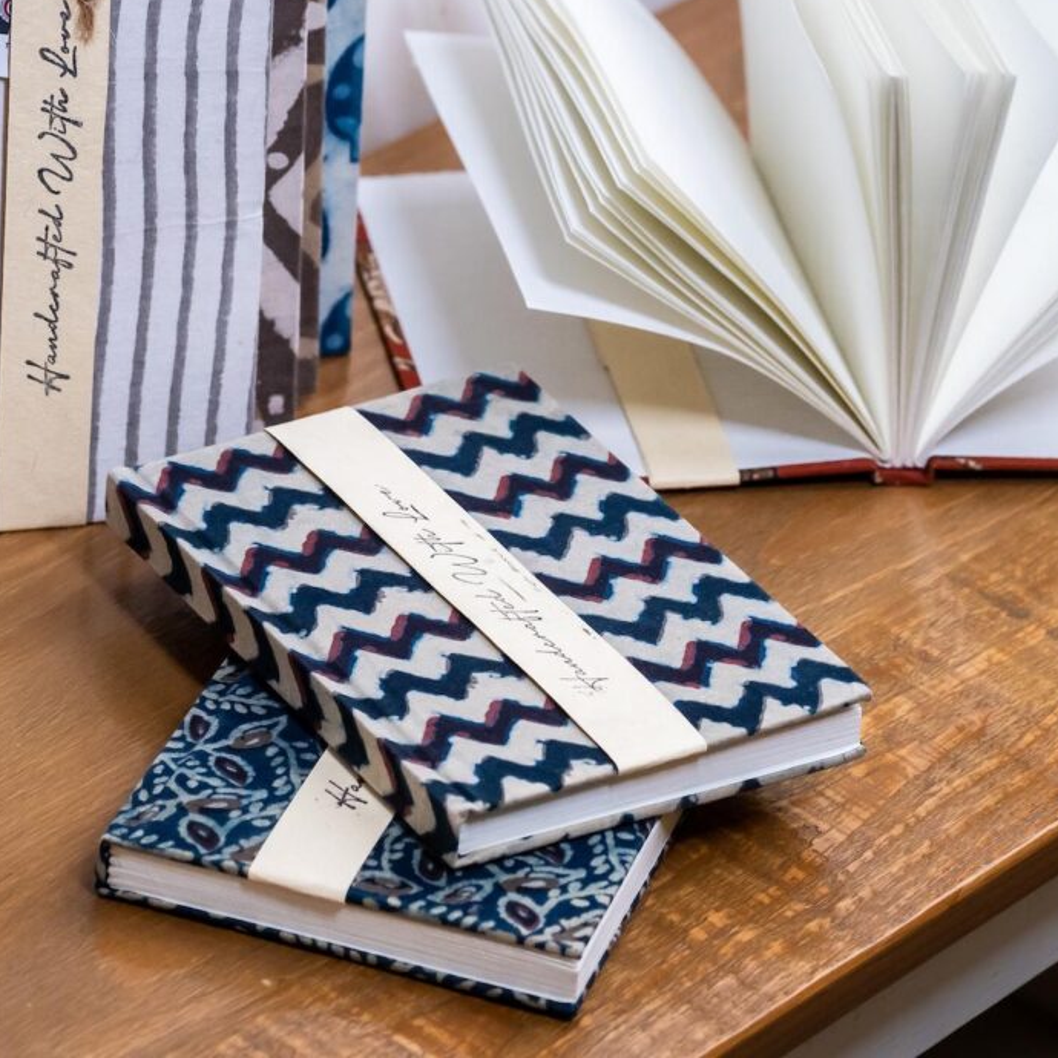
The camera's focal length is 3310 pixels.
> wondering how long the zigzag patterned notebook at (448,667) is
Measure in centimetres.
Approximately 19.6 centimeters
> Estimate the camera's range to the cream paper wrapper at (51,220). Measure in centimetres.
Approximately 87.5 centimeters
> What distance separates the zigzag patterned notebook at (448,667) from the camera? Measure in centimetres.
Approximately 81.1 centimeters
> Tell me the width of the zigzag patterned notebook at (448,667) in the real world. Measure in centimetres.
Approximately 11.3 centimeters
